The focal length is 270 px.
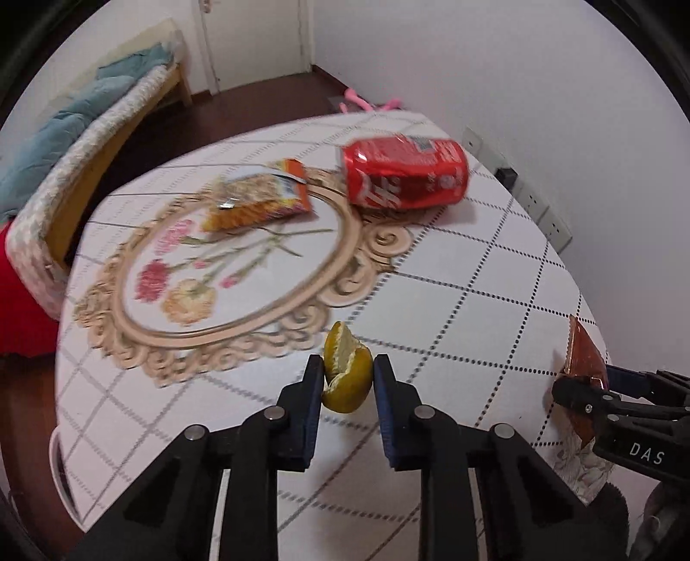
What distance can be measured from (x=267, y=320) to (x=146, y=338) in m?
0.115

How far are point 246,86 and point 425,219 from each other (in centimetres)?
231.5

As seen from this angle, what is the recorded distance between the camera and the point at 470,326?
18.4cm

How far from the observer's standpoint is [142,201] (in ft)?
0.850

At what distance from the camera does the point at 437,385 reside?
164 millimetres

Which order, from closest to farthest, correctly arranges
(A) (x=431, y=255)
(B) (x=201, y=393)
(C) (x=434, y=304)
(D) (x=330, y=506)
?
(D) (x=330, y=506), (B) (x=201, y=393), (C) (x=434, y=304), (A) (x=431, y=255)

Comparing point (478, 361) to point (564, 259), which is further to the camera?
point (564, 259)

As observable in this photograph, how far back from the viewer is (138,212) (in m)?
0.249

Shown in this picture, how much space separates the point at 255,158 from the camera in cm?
28.5

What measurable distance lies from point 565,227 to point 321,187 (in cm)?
51.8

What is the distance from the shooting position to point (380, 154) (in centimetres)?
19.7

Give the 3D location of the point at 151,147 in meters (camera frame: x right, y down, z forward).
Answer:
(-1.257, -0.932, 1.158)

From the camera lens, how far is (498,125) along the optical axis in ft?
1.566

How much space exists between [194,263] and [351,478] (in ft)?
0.699

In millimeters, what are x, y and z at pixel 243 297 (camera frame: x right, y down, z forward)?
(-80, 3, 195)

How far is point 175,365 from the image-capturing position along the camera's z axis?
0.545 ft

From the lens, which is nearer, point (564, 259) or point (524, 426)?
point (524, 426)

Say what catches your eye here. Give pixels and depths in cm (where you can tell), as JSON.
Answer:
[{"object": "orange snack packet", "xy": [259, 201], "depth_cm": 21.4}, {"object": "dented red soda can", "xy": [406, 175], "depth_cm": 19.3}, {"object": "blue blanket", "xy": [65, 125]}, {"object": "round table", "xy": [453, 276], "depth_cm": 20.5}]
